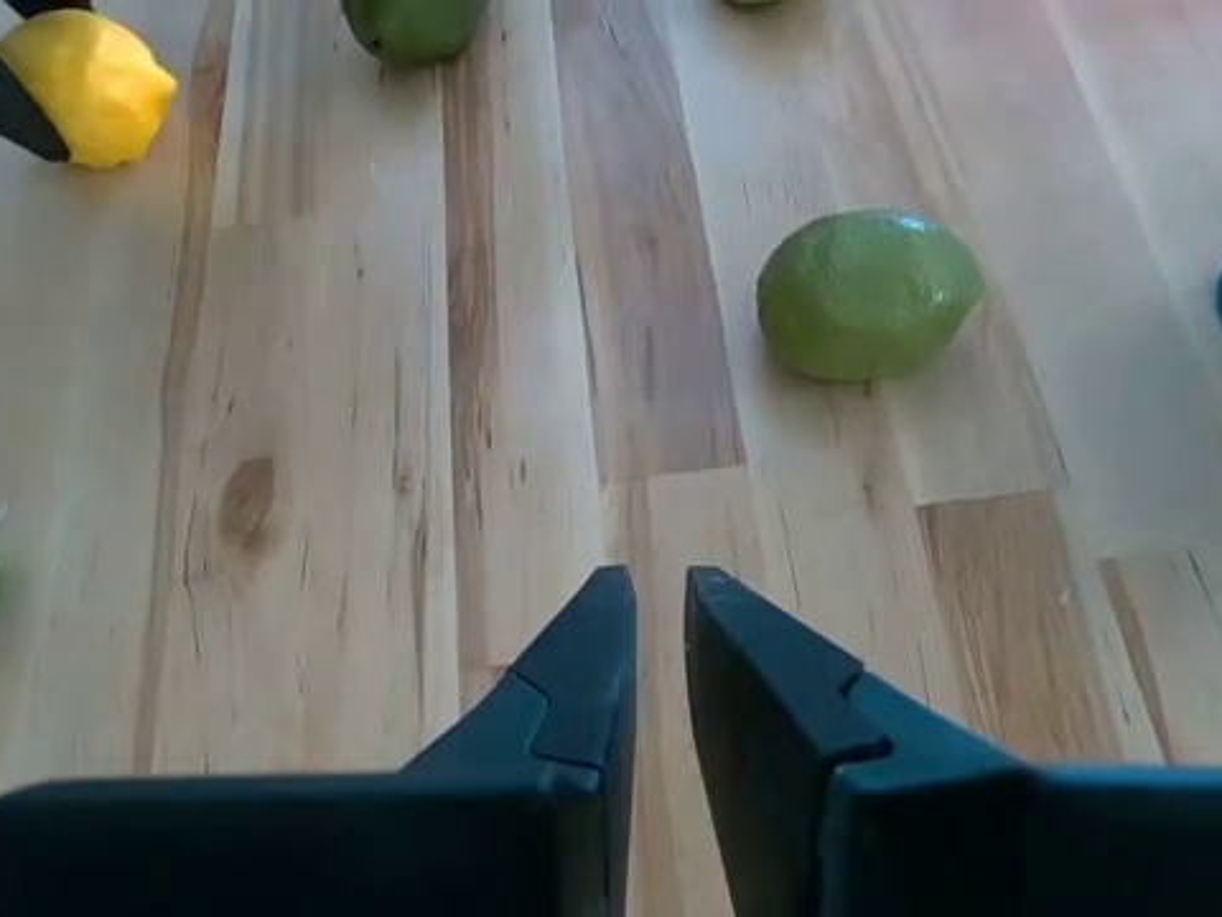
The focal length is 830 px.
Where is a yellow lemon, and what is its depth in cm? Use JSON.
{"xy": [95, 77], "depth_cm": 28.5}
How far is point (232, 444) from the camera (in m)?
0.264
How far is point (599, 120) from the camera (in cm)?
29.8
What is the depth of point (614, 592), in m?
0.095
